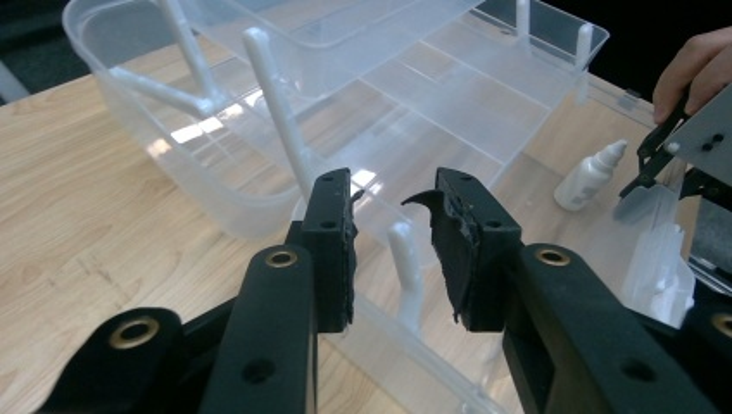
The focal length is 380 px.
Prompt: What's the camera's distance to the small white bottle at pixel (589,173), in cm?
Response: 34.3

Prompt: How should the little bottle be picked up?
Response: Grip it gently around the body and keep it upright so it doesn't tip or get squeezed.

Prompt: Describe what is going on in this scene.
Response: A black two-fingered gripper reaches toward a clear plastic organizer with tiers and white support arms, resting on a light tabletop. A small white bottle stands to the right, near a person's hand and another black mechanical part. The gripper's fingers are open and their dark pads look torn.

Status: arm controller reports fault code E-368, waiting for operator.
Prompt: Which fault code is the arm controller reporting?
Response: The arm controller is reporting fault code E-368.

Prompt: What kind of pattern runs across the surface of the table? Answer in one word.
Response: Woodgrain

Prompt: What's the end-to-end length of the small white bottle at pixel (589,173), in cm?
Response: 8.8

